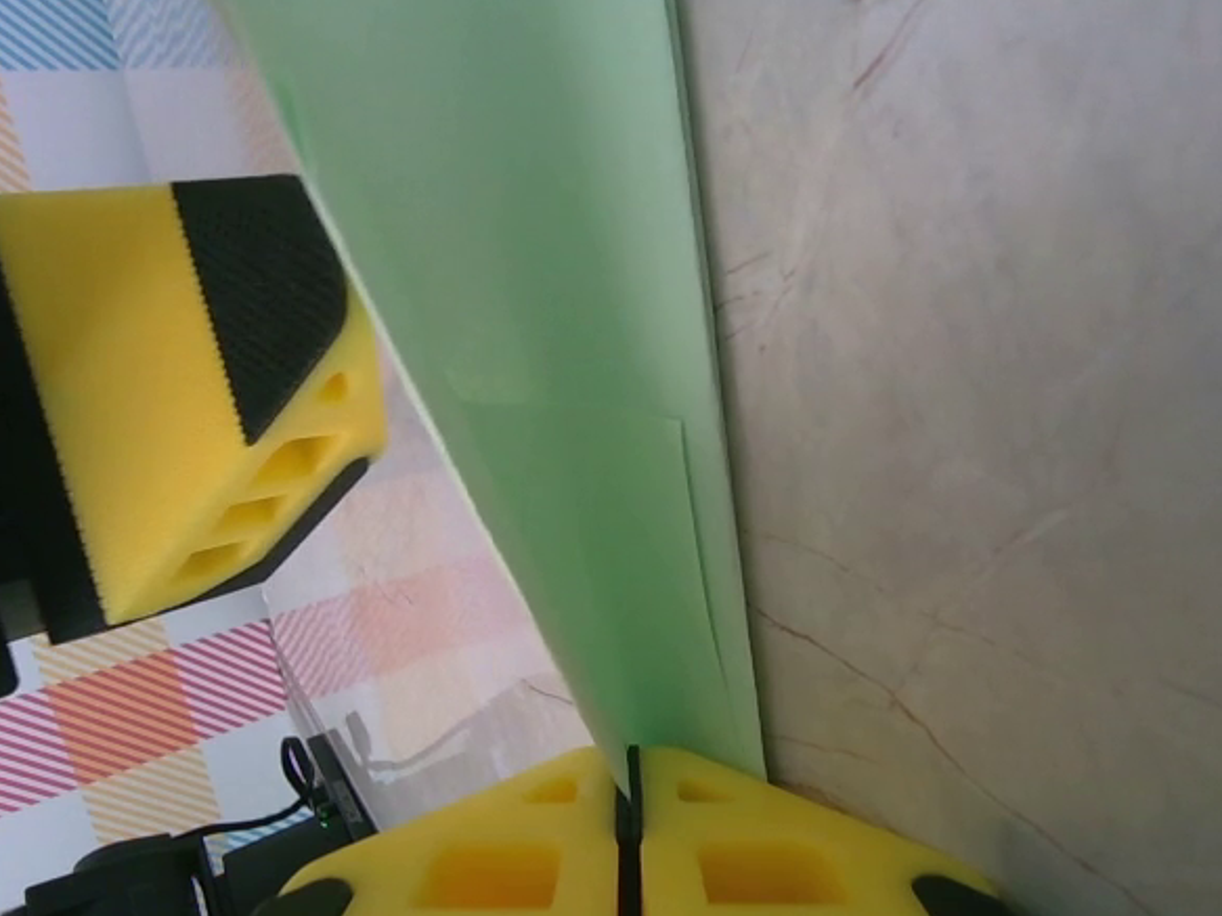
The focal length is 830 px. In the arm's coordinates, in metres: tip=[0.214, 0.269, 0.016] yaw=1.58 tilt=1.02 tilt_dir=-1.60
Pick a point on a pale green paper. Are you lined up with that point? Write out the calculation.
Pale green paper: at (485, 120)
Spot straight below the gripper: (696, 757)
Gap right in the picture ≈ -0.016 m
Gap up in the picture ≈ 0.069 m
Picture right, in the arm's axes = (cos(yaw), sin(yaw)) = (cos(1.58), sin(1.58)) = (-0.009, 1.000)
Picture up, in the arm's axes = (-sin(yaw), cos(yaw)) = (-1.000, -0.009)
Move = gap right * picture right + gap up * picture up = -0.016 * (-0.009, 1.000) + 0.069 * (-1.000, -0.009) = (-0.069, -0.017) m
New position = tip + move = (0.214, 0.269) + (-0.069, -0.017) = (0.145, 0.252) m
Length of the move = sqrt((-0.069)^2 + (-0.017)^2) = 0.071 m
Lined up (within 0.02 m)? 0.071 >= 0.02, so no
